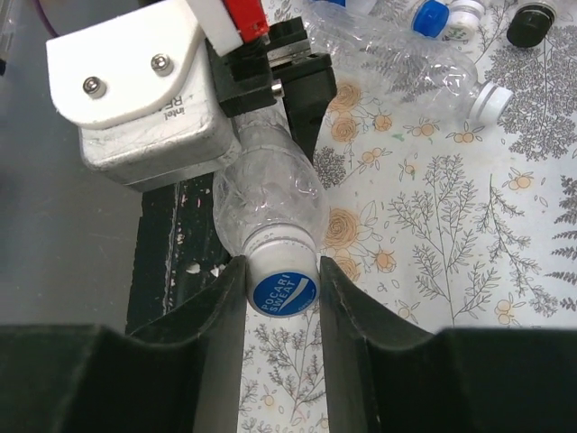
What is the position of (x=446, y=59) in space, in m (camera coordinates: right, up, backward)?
(0.132, 0.134, -0.294)

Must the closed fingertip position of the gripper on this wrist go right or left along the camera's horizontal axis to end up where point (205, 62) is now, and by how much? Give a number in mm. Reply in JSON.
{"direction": "left", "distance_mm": 22}

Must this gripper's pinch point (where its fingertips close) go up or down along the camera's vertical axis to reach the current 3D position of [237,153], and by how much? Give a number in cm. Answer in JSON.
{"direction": "up", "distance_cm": 4.0}

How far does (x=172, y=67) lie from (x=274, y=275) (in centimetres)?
7.5

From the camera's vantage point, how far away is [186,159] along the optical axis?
0.103 metres

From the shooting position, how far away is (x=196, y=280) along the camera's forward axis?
393mm

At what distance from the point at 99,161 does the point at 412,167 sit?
11.55 inches

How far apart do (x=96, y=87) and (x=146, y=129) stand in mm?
17

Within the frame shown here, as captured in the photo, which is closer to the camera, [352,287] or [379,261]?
[352,287]

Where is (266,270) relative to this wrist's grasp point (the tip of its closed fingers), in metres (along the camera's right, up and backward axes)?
(-0.007, 0.001, 0.019)

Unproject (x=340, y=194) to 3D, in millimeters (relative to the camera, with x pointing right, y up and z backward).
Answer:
(51, 26, -352)

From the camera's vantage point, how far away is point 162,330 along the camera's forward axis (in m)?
0.074

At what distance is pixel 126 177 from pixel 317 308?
6.7 centimetres

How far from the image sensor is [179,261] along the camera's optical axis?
15.95 inches

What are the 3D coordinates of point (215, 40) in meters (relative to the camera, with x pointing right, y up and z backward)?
(-0.017, 0.042, -0.082)

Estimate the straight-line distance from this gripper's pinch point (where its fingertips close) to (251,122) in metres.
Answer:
0.090

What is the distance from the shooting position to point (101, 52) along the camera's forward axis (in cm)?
9.7

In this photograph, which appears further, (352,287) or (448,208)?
(448,208)

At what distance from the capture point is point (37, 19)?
661 mm

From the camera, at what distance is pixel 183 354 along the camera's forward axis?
4.2 cm

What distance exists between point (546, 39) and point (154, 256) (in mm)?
455

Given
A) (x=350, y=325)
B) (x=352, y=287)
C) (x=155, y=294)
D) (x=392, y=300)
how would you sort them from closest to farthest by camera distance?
(x=350, y=325), (x=352, y=287), (x=392, y=300), (x=155, y=294)

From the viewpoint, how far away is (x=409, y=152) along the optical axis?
0.338 m

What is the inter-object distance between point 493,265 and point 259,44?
0.278 m

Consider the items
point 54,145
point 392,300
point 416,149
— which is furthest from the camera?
point 54,145

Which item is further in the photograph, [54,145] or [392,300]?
[54,145]

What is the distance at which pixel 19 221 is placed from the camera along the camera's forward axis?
0.529m
